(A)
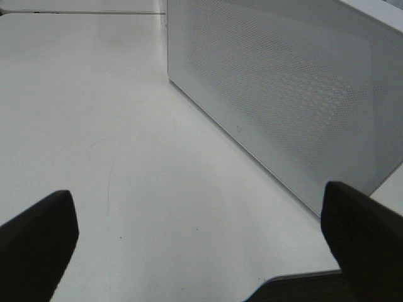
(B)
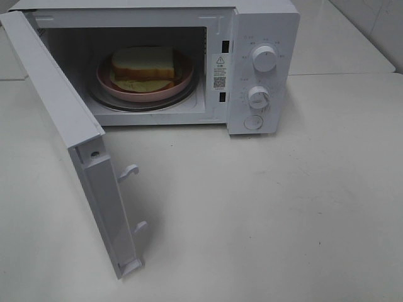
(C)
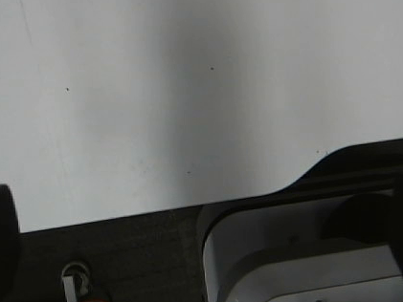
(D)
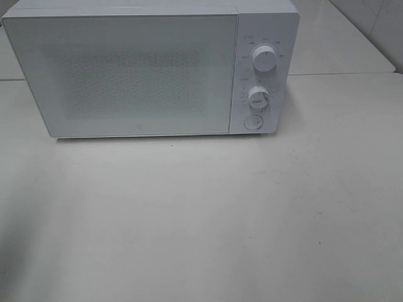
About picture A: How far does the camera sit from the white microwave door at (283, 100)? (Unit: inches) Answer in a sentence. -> In camera coordinates, the white microwave door at (283, 100) has a depth of 13.5 in.
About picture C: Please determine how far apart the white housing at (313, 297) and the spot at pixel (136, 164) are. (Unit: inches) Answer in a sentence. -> The spot at pixel (136, 164) lies at a distance from the white housing at (313, 297) of about 12.0 in.
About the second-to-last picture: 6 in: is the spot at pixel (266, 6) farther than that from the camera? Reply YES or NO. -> YES
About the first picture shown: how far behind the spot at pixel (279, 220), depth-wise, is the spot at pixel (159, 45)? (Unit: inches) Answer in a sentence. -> The front-to-back separation from the spot at pixel (279, 220) back to the spot at pixel (159, 45) is 8.6 in.
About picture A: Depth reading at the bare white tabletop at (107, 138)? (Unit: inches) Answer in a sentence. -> Relative to the camera, the bare white tabletop at (107, 138) sits at a depth of 18.0 in.
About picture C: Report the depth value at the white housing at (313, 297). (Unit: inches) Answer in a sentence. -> The range from the camera to the white housing at (313, 297) is 20.5 in.
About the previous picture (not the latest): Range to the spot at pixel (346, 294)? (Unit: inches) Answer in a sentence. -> The spot at pixel (346, 294) lies at roughly 20.6 in from the camera.
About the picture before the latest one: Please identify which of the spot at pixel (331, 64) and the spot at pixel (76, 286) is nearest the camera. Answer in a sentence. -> Weighing the spot at pixel (331, 64) against the spot at pixel (76, 286) for camera distance, the nearer is the spot at pixel (331, 64).
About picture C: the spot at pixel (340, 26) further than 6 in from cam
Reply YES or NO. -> YES
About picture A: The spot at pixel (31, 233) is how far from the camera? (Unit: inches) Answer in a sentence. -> The estimated depth of the spot at pixel (31, 233) from the camera is 3.6 in.
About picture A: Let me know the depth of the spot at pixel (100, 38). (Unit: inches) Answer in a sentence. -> The distance from the camera to the spot at pixel (100, 38) is 24.2 in.
